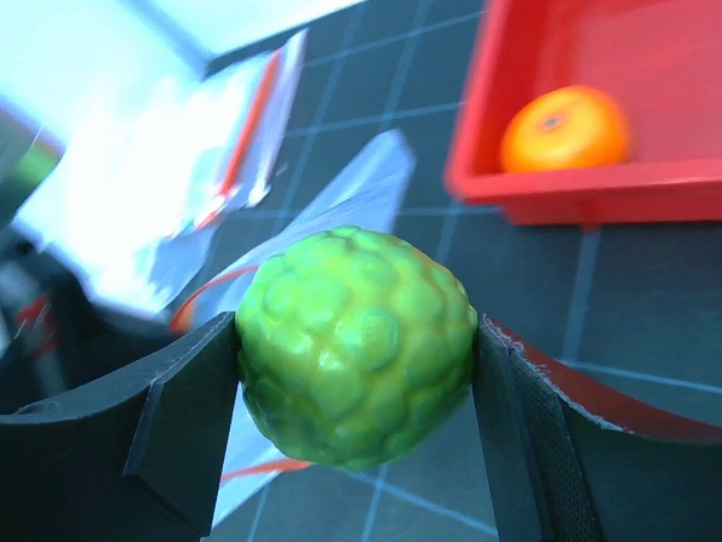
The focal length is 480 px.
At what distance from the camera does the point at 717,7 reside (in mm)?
318

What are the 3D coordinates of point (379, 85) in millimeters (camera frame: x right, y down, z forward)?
(20, -197, 505)

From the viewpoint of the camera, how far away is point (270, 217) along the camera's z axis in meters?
0.526

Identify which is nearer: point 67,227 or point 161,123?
point 67,227

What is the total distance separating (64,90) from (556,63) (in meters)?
0.663

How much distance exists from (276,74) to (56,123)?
0.329m

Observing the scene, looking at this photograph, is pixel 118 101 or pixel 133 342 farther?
pixel 118 101

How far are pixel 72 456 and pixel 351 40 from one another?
1.937ft

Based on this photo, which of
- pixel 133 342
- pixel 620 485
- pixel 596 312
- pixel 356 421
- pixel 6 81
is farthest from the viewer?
pixel 6 81

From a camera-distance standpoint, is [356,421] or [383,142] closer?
[356,421]

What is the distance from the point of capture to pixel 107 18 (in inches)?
28.16

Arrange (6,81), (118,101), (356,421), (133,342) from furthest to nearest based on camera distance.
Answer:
(118,101), (6,81), (133,342), (356,421)

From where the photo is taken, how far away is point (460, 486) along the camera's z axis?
0.299 metres

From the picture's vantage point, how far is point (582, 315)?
29.6 cm

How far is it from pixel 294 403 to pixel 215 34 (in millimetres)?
807

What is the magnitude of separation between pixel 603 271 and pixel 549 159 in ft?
0.262

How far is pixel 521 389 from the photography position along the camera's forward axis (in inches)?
4.02

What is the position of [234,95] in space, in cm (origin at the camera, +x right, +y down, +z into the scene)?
(-17.9, -24.8, 67.0)

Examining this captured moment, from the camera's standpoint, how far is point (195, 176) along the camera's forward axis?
25.36 inches

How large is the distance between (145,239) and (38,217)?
0.519 ft

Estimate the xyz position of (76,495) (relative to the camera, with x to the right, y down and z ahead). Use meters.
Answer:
(-0.038, 0.030, 0.063)

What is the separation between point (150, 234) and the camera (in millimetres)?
658

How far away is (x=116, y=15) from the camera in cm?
72.5
